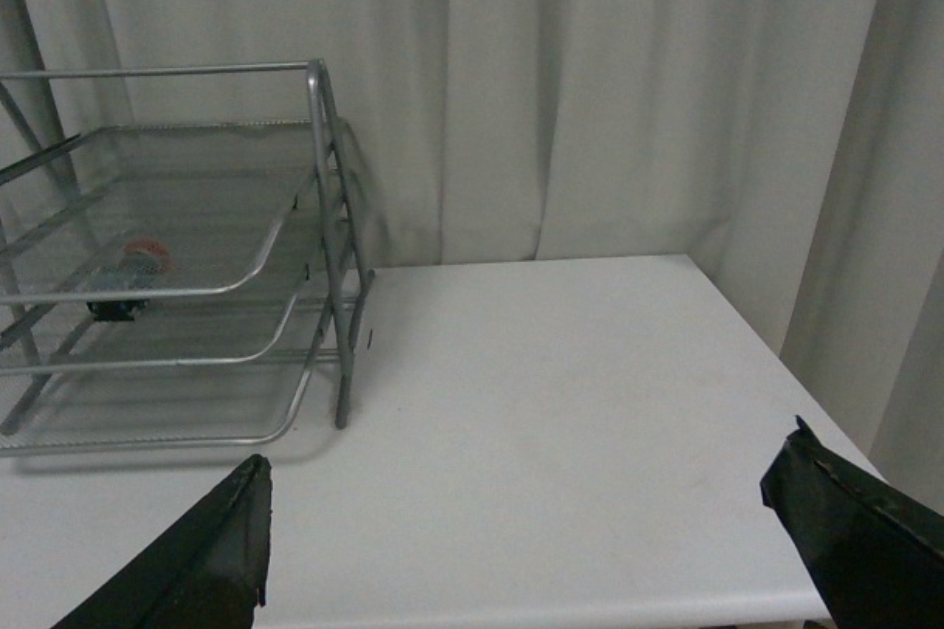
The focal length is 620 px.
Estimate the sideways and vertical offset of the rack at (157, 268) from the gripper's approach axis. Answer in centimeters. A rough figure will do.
22 centimeters to the left and 13 centimeters down

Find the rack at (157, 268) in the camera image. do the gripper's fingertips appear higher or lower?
lower

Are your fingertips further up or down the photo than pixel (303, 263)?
down

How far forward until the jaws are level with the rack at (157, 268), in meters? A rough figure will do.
0.33 meters

